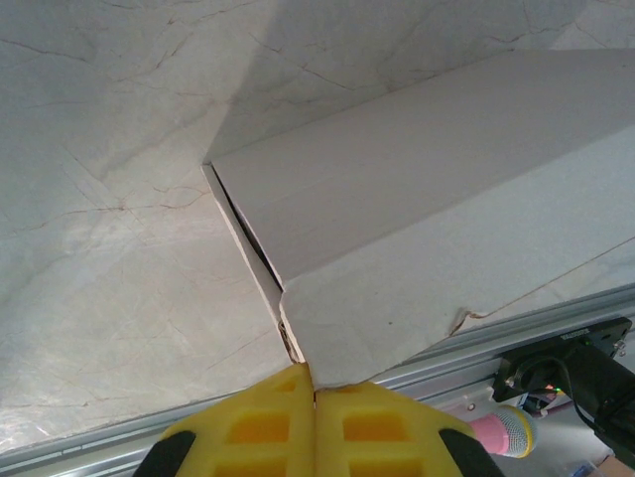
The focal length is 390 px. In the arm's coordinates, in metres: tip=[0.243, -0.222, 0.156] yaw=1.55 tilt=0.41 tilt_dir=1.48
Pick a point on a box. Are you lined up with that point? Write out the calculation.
Box: pixel (417, 229)
Where the gripper would land: (207, 195)
Offset right in the image ≈ 0.031 m
Offset up in the image ≈ 0.032 m, after correcting for the viewing angle (in raw pixels, the point is below the landing spot)
Image right, in the arm's axes = (cos(yaw), sin(yaw)) = (cos(1.55), sin(1.55)) = (0.021, 1.000)
Image up, in the arm's axes = (-sin(yaw), cos(yaw)) = (-1.000, 0.021)
Move = offset right × image right + offset up × image up = 0.031 × (0.021, 1.000) + 0.032 × (-1.000, 0.021) = (-0.031, 0.032) m
New position = tip + move = (0.243, -0.222) + (-0.031, 0.032) = (0.212, -0.190) m
Distance to move = √((-0.031)² + 0.032²) = 0.045 m
Lined up (within 0.02 m)? 0.045 ≥ 0.02, so no
